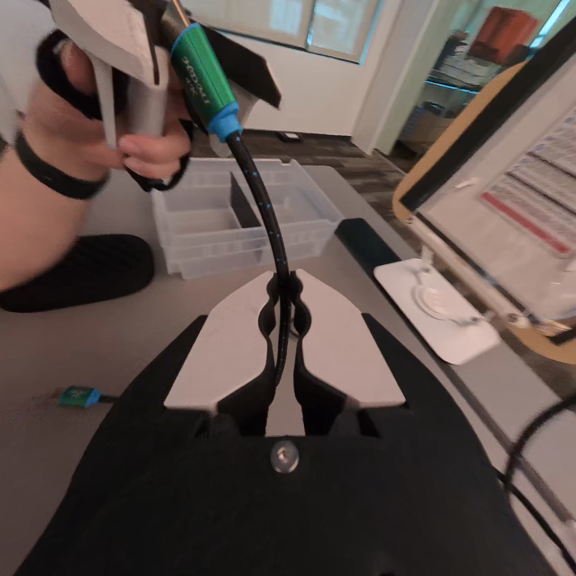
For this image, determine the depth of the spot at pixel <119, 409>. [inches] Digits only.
2.5
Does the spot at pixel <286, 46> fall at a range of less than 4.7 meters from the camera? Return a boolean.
True
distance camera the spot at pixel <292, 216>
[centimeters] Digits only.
56.9
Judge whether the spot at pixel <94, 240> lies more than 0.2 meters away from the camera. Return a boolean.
True
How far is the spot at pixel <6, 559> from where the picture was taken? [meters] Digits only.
0.192
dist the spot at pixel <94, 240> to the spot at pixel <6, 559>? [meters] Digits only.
0.358
